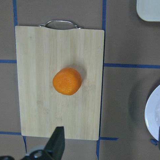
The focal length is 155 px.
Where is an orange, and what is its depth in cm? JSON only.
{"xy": [67, 81], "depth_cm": 38.1}
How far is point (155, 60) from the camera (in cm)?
44.0
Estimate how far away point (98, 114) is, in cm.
46.9
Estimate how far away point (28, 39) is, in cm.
42.6
